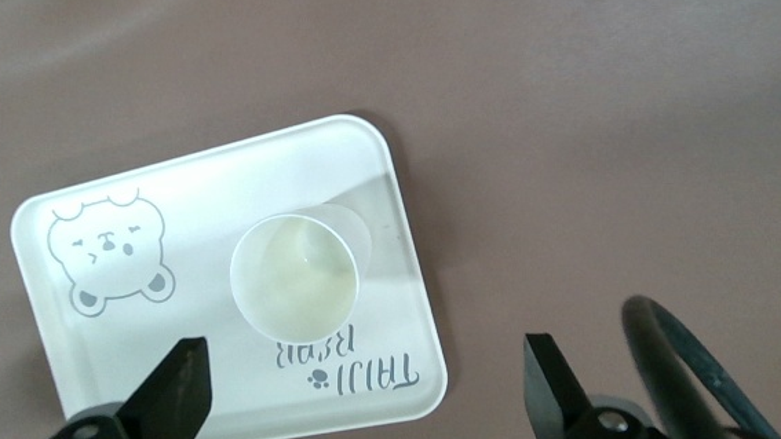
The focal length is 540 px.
If an object sitting exactly at the photo's centre swapped places with the tray at column 170, row 219, which way would that object move, right or left?
left
Suppose a fan blew on the tray at column 170, row 219 from the side that faces away from the centre of the picture. Which way would it get pushed, right or left?
right
If the robot's rightward approach in the camera view was meant to end in line with the cup, which error did it make, stopped short or overshot?
overshot
